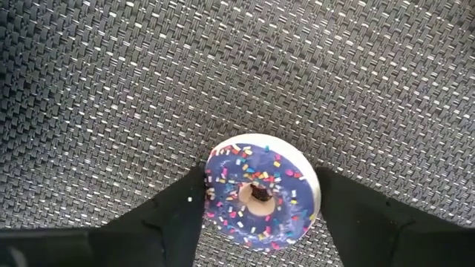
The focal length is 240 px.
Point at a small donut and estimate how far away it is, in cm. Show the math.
Pixel: (263, 193)
Edges: (262, 134), (262, 248)
Size in the image = 248 − 134 = 114 px
Physical size ≈ 4.7 cm
Depth = focal length × physical size ÷ size in the image = 240 × 4.7 ÷ 114 = 9.9 cm
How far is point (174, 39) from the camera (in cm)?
9.8
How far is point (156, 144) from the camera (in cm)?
11.0
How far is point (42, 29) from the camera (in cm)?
9.7
